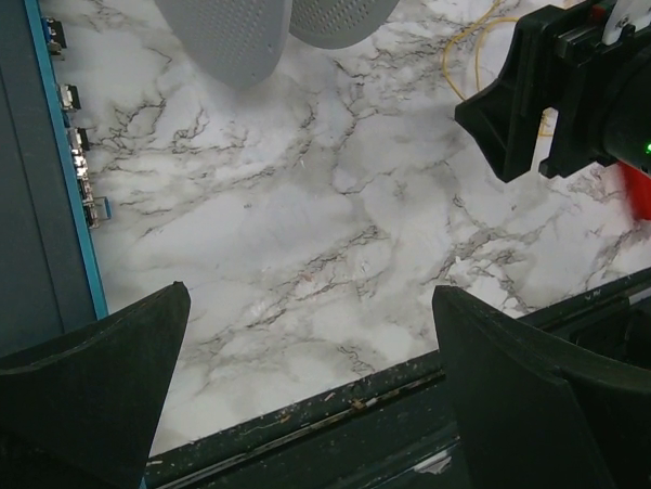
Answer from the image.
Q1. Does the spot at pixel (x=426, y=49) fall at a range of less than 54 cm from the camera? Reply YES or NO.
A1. YES

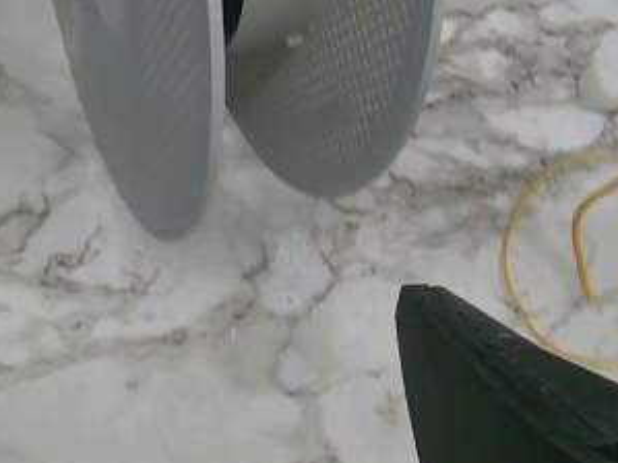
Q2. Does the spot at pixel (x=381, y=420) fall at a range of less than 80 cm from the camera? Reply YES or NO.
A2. YES

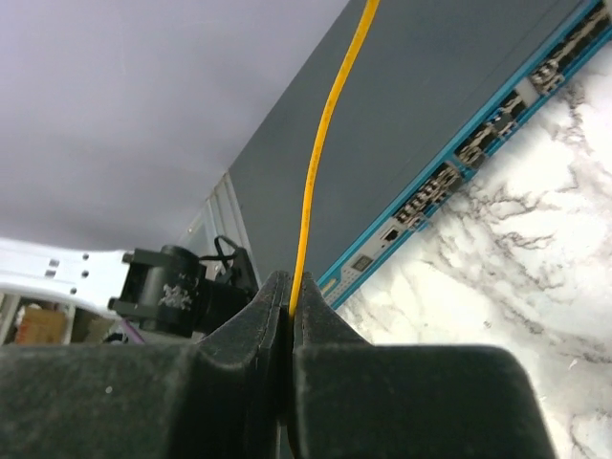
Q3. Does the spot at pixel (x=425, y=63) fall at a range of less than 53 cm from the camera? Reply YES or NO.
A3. YES

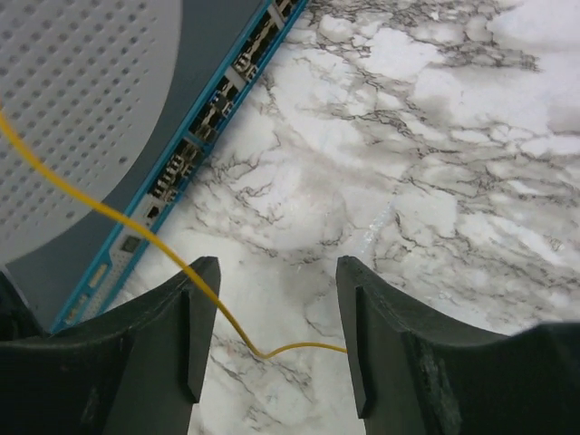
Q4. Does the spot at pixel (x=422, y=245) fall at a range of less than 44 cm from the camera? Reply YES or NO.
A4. YES

